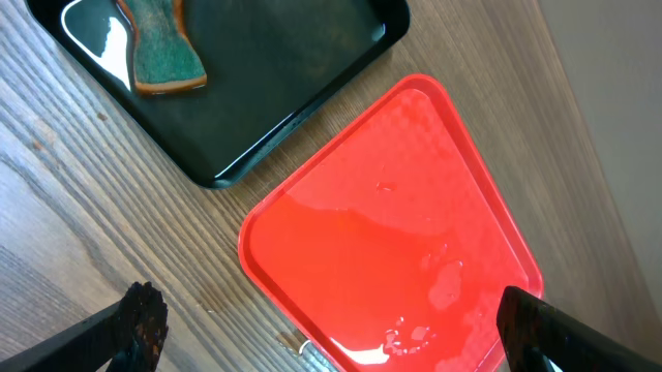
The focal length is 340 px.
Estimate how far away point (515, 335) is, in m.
0.086
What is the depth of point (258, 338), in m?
0.335
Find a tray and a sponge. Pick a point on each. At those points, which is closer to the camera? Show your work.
Tray: pixel (385, 253), depth ≈ 38.9 cm
Sponge: pixel (169, 70), depth ≈ 25.5 cm
Compare the depths: 25.5 < 38.9
Closer to the camera: sponge
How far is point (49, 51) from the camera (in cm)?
24.8
